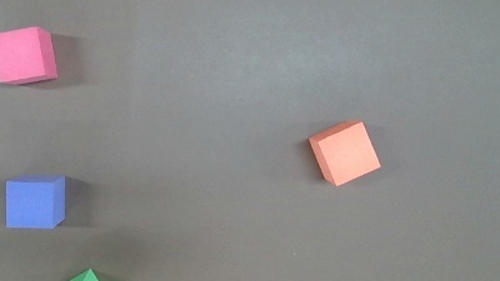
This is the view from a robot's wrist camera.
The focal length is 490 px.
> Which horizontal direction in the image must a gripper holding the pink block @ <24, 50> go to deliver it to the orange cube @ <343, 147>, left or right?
right
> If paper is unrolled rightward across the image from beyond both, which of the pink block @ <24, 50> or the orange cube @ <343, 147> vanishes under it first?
the pink block
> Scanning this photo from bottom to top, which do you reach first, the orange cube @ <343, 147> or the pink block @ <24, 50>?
the orange cube
